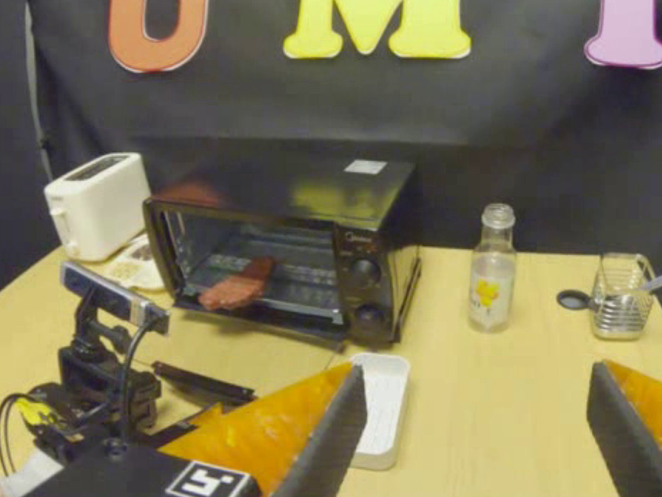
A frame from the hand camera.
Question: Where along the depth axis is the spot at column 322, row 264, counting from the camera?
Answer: 66.8 centimetres.

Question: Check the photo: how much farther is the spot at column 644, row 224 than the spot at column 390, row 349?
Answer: 16.4 centimetres.

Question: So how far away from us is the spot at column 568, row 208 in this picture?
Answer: 75.3 centimetres.

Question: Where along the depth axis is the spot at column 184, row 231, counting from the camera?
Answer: 62.3 centimetres.

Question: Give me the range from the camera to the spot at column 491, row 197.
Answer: 79.0 centimetres.

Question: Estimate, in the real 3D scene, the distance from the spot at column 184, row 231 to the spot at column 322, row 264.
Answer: 20.7 centimetres.

